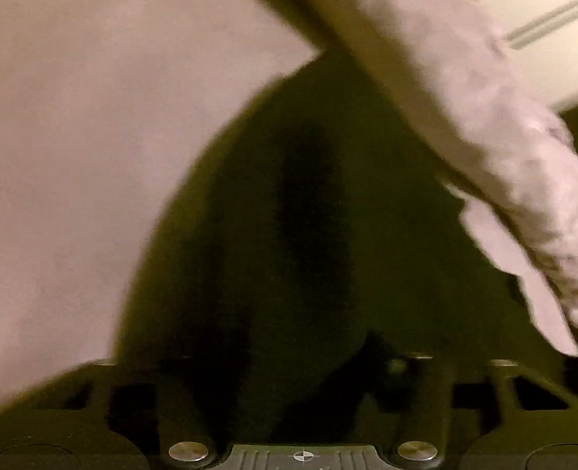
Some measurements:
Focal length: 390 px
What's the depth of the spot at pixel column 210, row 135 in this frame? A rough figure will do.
Around 19 cm.

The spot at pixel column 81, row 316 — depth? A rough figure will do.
I'd estimate 12 cm.

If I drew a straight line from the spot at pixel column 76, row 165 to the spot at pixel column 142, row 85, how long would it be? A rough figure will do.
They're about 6 cm apart.

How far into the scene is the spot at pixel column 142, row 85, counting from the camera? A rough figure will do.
17 cm, roughly.

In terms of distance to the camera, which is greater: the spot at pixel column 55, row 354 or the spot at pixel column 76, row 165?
I think the spot at pixel column 76, row 165.

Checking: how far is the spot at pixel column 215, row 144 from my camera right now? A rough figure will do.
Estimated at 19 cm.

